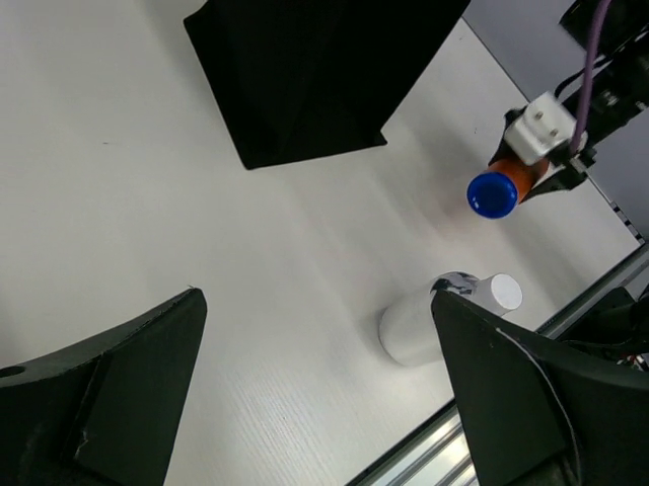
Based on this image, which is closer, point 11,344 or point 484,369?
point 484,369

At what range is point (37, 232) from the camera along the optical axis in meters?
0.371

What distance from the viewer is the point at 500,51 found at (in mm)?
819

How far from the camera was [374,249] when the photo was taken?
1.594ft

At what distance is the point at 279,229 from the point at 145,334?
0.358 metres

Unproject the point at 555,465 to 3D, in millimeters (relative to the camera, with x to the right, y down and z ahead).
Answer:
(42, 40, 72)

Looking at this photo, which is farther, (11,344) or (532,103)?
(532,103)

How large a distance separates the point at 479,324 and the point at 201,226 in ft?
1.205

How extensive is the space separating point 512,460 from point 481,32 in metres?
0.948

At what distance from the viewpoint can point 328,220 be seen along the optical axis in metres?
0.481

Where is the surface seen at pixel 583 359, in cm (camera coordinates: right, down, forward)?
(5.4, 2.4, 8.1)

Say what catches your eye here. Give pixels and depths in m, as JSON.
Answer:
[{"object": "bag", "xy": [304, 72], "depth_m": 0.369}, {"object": "tube", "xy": [501, 188], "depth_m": 0.432}]

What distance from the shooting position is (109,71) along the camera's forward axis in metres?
0.468

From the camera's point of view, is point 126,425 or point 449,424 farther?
point 449,424

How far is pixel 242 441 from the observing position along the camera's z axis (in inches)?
13.99

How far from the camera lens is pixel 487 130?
2.147 feet

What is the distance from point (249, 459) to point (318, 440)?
66 mm

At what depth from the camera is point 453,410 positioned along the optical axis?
433mm
